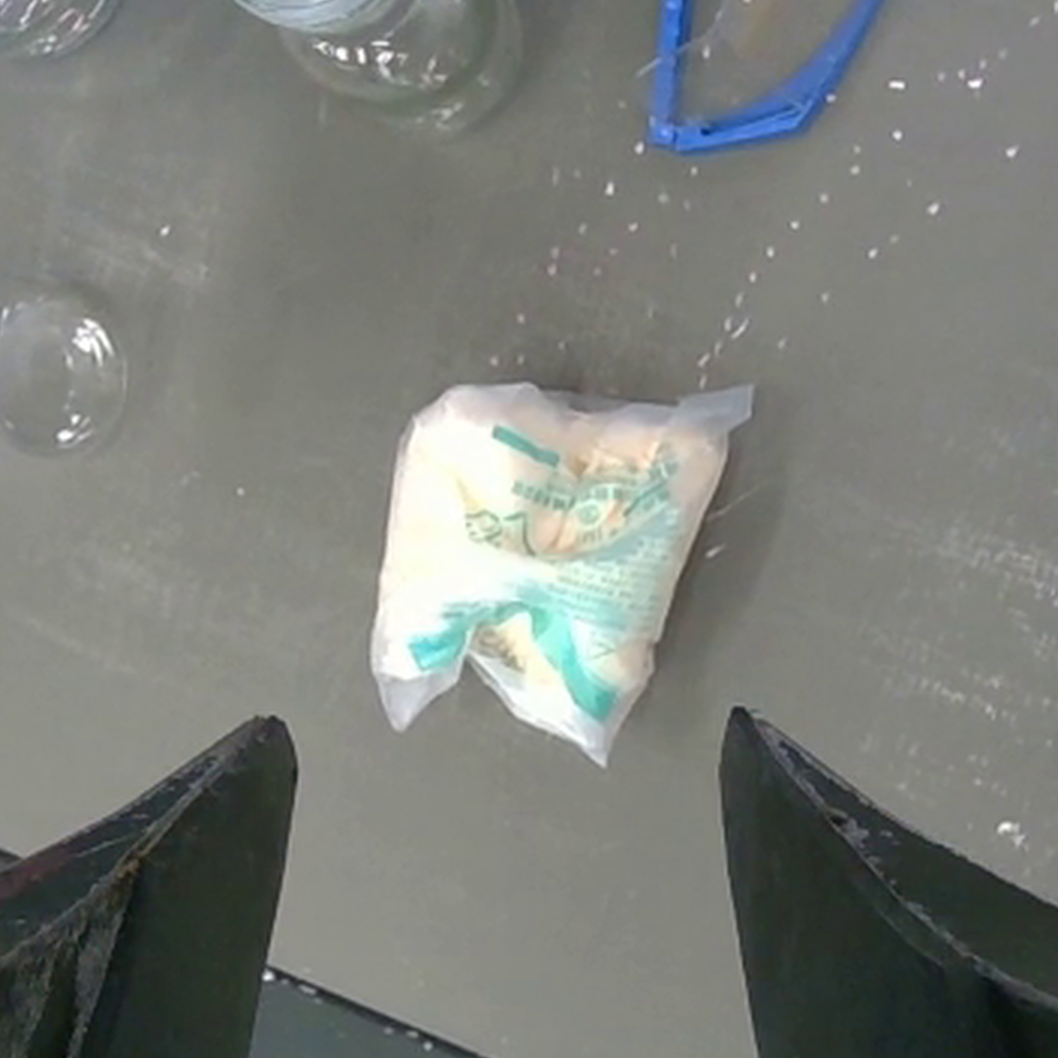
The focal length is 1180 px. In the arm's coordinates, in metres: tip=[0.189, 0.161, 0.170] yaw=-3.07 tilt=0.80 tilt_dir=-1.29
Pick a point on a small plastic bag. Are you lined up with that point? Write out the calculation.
Small plastic bag: pixel (542, 563)
Where the gripper would land if it went straight down: (628, 622)
Gap right in the image ~ -0.020 m
Gap up in the image ~ 0.012 m
Image right, in the arm's axes = (cos(yaw), sin(yaw)) = (cos(-3.07), sin(-3.07)) = (-0.997, -0.072)
Image up, in the arm's axes = (-sin(yaw), cos(yaw)) = (0.072, -0.997)
Move = gap right * image right + gap up * image up = -0.020 * (-0.997, -0.072) + 0.012 * (0.072, -0.997) = (0.021, -0.011) m
Goal = tip + move = (0.189, 0.161) + (0.021, -0.011) = (0.210, 0.150) m
Length of the move = sqrt(0.021**2 + (-0.011)**2) = 0.024 m
Lined up (within 0.02 m)? 0.024 >= 0.02, so no
